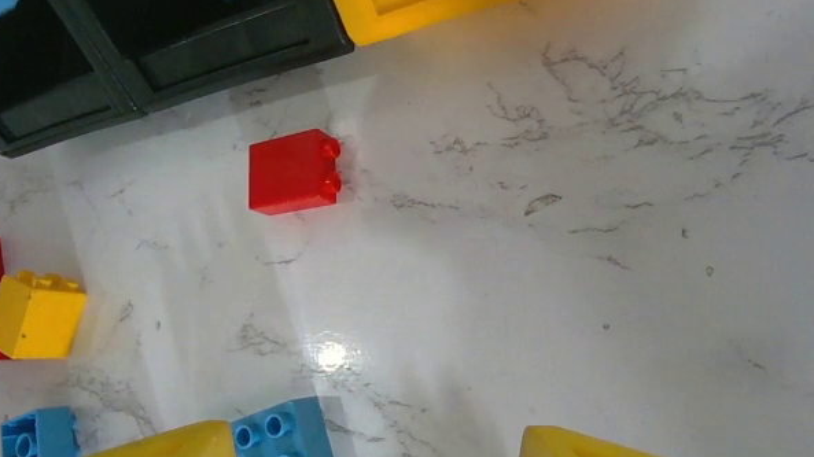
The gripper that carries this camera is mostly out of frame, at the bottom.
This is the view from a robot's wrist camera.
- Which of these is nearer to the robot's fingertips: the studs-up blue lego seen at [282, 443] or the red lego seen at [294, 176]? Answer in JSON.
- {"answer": "studs-up blue lego"}
